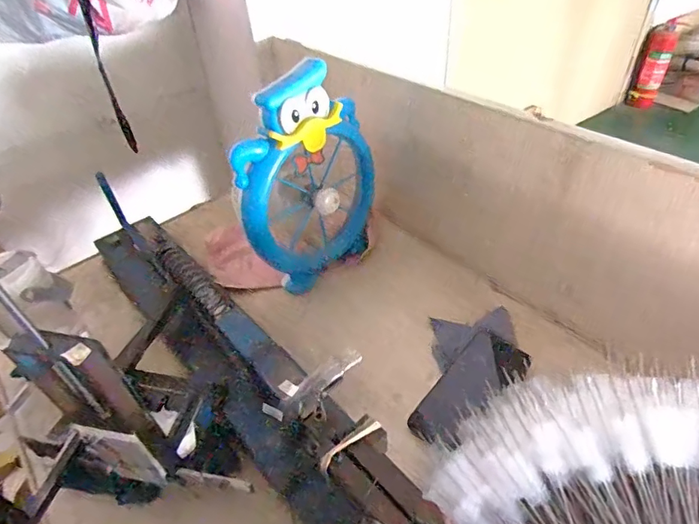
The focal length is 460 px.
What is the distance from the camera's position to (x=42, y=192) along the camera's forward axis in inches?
36.94

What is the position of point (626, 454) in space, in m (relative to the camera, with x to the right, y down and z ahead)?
(0.218, 0.152, 0.360)

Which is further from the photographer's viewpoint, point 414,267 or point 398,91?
point 414,267

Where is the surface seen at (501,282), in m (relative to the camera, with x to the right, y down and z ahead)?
(0.227, 0.029, 0.679)

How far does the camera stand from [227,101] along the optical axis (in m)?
1.265

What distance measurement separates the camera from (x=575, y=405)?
381 millimetres

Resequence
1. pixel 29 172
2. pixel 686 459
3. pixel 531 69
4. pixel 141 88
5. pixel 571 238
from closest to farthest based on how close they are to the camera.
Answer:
pixel 686 459 → pixel 571 238 → pixel 29 172 → pixel 141 88 → pixel 531 69

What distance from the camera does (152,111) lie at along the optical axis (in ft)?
3.645

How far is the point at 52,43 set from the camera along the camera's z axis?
2.651 ft

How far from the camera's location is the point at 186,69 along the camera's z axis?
1.109 meters

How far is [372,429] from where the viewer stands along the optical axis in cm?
37.5

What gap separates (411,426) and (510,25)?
213.9cm

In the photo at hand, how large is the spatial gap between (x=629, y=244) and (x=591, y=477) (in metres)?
0.275

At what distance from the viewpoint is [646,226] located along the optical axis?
48.6cm

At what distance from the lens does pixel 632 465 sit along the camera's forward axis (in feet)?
1.182

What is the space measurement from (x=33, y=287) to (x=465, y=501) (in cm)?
56.3

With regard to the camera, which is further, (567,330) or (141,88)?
(141,88)

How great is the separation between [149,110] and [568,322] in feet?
3.320

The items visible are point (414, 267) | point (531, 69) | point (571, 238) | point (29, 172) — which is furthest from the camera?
point (531, 69)

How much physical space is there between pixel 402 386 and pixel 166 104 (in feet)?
3.018

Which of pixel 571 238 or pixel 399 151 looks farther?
pixel 399 151

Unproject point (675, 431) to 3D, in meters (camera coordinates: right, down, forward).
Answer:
(0.252, 0.131, 0.352)

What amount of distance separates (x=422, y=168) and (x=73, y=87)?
0.674m
